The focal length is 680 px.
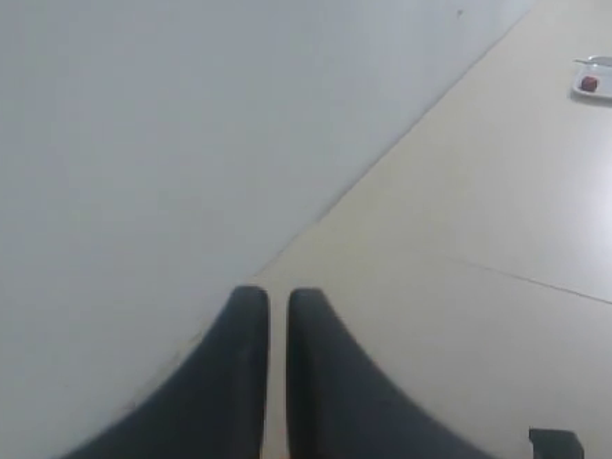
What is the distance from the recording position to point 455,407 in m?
0.572

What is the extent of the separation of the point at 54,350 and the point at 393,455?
471 millimetres

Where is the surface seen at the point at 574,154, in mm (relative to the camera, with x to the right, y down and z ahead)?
(351, -99, 900)

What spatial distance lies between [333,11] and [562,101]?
496mm

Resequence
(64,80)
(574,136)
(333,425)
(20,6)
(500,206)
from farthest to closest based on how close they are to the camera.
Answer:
(574,136) > (500,206) > (64,80) > (20,6) > (333,425)

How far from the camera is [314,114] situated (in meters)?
0.724

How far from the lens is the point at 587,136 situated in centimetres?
94.1

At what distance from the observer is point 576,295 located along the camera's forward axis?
0.674 metres

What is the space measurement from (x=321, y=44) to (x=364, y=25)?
94 mm

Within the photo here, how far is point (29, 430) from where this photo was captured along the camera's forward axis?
49.6 cm

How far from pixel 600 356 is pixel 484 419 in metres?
0.130

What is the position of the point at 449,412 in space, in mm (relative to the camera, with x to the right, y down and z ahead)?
(115, 147, 567)

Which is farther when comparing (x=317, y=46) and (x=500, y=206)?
(x=500, y=206)

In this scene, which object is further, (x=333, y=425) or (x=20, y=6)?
(x=20, y=6)

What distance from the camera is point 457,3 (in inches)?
39.63

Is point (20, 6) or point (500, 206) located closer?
point (20, 6)

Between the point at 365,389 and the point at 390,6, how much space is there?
789 millimetres

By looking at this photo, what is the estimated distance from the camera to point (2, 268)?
432 millimetres

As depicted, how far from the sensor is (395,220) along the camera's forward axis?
31.47 inches

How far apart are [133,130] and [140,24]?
78mm

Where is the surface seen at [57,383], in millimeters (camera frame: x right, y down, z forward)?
(-183, 112, 507)

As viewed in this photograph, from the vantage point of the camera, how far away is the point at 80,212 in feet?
1.565

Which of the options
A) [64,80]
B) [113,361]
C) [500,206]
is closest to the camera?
[64,80]
